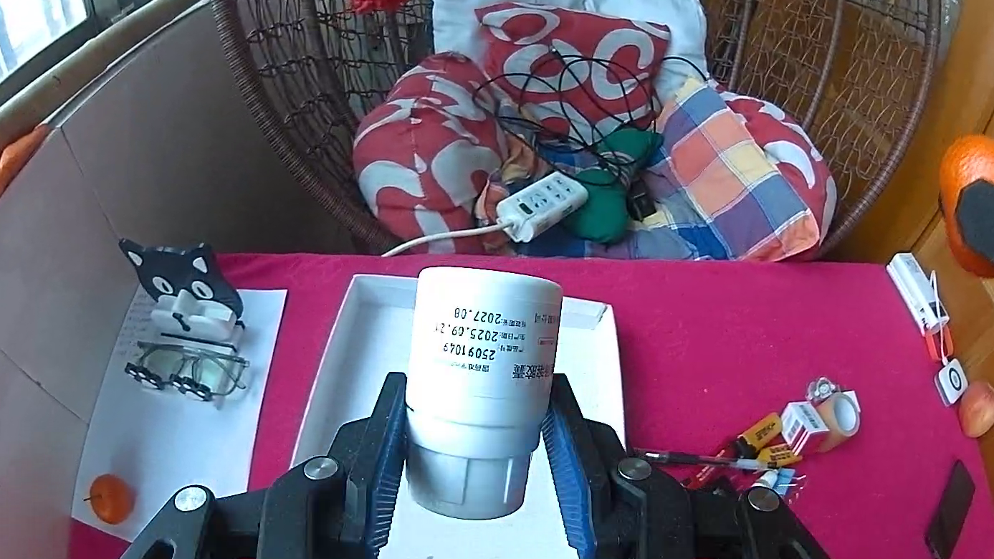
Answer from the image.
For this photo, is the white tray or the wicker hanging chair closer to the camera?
The white tray.

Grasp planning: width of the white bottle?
3.3 cm.

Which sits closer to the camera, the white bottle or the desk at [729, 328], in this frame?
The white bottle.

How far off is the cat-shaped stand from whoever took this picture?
33.6 cm.

